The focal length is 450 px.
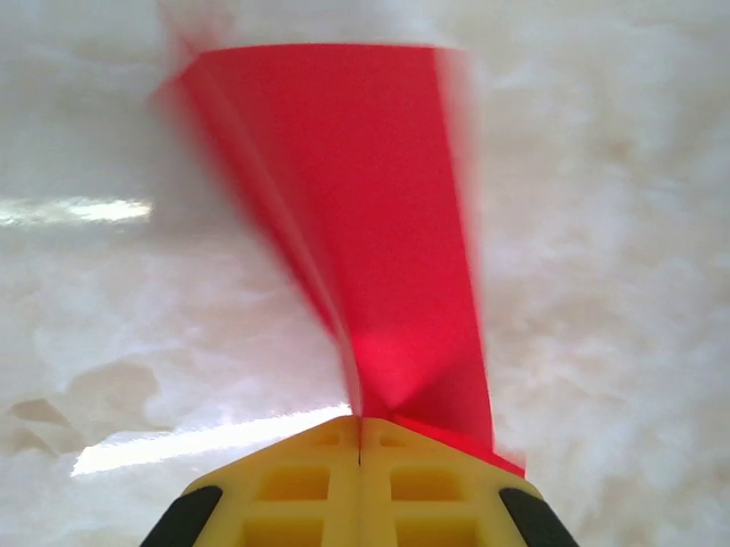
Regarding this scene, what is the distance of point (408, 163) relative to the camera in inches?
6.18

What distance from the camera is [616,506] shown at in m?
0.24

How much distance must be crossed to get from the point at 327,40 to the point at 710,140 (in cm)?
18.0

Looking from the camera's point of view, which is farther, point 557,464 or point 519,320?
point 557,464

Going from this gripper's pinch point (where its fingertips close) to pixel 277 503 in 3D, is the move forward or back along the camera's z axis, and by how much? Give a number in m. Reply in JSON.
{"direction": "back", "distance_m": 0.034}

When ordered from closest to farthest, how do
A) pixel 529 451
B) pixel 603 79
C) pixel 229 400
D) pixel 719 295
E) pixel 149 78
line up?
1. pixel 149 78
2. pixel 229 400
3. pixel 603 79
4. pixel 529 451
5. pixel 719 295

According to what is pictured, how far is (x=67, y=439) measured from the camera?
13.9cm

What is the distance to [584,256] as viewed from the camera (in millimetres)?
191

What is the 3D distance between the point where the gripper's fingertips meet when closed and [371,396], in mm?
79

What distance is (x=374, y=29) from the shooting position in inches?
5.57

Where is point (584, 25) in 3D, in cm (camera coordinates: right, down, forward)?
(8.5, -9.4, 16.6)

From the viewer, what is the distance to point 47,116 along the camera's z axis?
119 millimetres

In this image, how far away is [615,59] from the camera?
17.4 centimetres

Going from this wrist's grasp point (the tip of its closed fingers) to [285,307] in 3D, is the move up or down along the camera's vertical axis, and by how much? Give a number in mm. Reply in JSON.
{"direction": "up", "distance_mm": 24}

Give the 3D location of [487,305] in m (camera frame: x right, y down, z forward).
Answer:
(0.052, 0.011, 0.180)

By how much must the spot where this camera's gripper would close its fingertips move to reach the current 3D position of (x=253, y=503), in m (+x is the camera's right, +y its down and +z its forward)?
(-0.015, -0.004, -0.034)

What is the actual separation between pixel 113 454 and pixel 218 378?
4.1cm

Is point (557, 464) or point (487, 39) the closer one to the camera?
point (487, 39)

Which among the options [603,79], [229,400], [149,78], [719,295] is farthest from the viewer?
[719,295]

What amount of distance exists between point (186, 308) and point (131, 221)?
3.1 centimetres

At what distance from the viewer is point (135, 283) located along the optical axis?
13.5 centimetres

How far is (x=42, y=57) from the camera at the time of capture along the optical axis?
11.6 cm

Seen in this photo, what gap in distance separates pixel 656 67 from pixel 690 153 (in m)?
0.04

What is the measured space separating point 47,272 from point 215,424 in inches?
2.78

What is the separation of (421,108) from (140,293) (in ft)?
0.36

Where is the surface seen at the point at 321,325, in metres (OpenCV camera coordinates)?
(-0.013, 0.017, 0.158)
